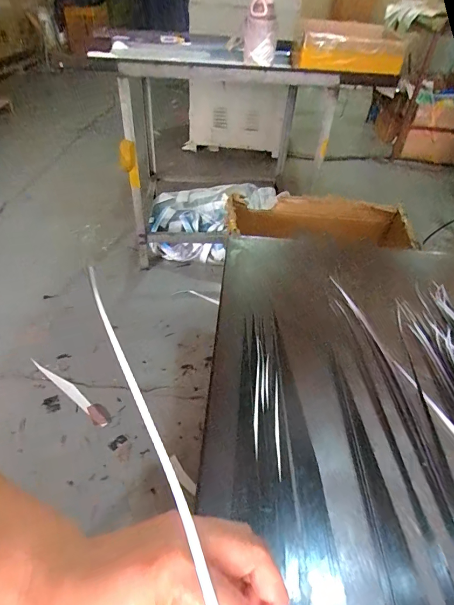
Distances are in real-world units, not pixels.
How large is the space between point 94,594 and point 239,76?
1311 mm

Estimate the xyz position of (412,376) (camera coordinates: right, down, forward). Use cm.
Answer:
(17.5, 7.0, 35.3)

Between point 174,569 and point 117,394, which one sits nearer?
point 174,569

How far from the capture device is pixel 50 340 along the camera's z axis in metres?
1.44

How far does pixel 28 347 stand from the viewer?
142.3 cm

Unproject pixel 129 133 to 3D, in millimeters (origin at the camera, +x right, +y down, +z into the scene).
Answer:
(-324, -563, 1241)

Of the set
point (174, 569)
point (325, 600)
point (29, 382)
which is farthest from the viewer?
point (29, 382)

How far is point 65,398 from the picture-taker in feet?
4.06

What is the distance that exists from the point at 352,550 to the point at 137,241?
60.71 inches

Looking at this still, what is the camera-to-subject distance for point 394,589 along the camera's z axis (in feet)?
0.76

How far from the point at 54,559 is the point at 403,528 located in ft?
0.74

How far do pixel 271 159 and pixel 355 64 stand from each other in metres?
1.38

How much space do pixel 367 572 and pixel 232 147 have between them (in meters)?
2.53

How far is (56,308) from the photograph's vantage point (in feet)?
5.05

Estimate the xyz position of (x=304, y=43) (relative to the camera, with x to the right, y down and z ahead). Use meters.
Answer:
(0.240, -0.796, 1.148)

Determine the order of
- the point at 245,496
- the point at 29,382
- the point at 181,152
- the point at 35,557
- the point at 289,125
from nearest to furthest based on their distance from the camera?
the point at 35,557, the point at 245,496, the point at 29,382, the point at 289,125, the point at 181,152

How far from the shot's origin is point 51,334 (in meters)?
1.47

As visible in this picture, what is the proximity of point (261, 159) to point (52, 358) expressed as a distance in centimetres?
193.7

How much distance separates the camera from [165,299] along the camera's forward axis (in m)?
1.59

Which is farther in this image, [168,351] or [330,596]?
[168,351]

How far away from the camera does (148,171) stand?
1.91 metres

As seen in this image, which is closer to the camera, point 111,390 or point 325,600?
point 325,600

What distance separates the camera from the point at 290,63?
4.411 feet
